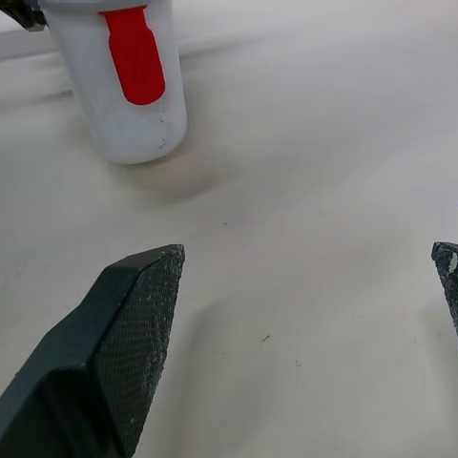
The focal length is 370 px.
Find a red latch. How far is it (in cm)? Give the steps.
Position in the image: (135, 52)
Edges: (113, 61), (158, 50)
Span in the image = sqrt((158 - 113)^2 + (61 - 50)^2) = 46 px
Physical span ≈ 1.9 cm
Distance = focal length * physical span / span in the image = 370 * 1.9 / 46 = 15.3 cm
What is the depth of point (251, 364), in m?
0.11
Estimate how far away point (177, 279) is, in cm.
9.8
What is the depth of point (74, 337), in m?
0.06
